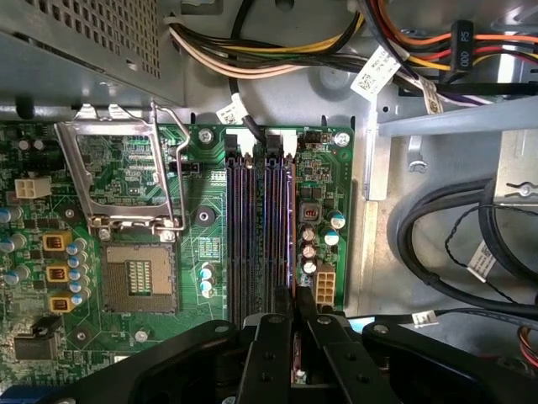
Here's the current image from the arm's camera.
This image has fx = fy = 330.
The true width of the open CPU socket at pixel column 139, row 279 is 4 centimeters.
From the look of it, the ram at pixel column 293, row 253 is 17 centimeters from the camera.
The Euclidean distance from the ram at pixel column 293, row 253 to the open CPU socket at pixel column 139, row 279 measures 9 centimeters.
The range from the camera to the open CPU socket at pixel column 139, row 279 is 19 centimeters.
